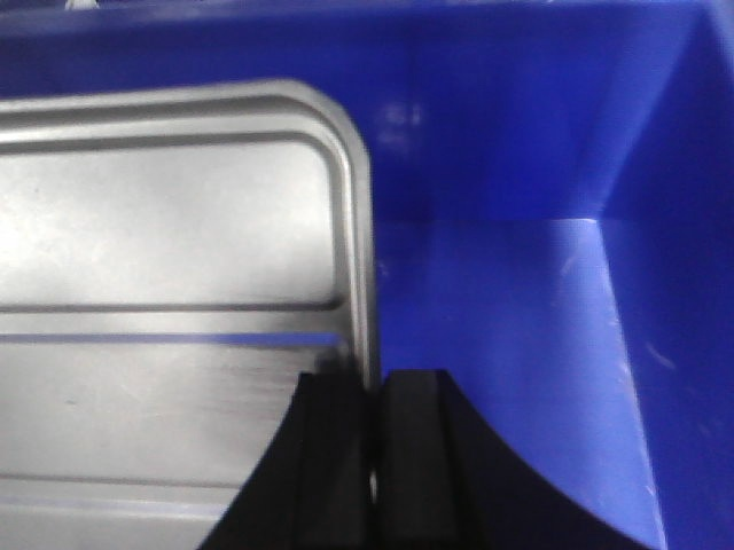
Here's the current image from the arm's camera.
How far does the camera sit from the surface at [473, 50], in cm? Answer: 25.9 centimetres
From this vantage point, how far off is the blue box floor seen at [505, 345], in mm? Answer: 349 millimetres
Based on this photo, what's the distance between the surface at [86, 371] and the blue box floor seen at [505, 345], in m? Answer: 0.261 metres
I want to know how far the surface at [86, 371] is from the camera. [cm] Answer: 13.9 centimetres
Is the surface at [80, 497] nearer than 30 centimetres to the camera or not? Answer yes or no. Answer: yes
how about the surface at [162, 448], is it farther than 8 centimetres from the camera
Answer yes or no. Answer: yes
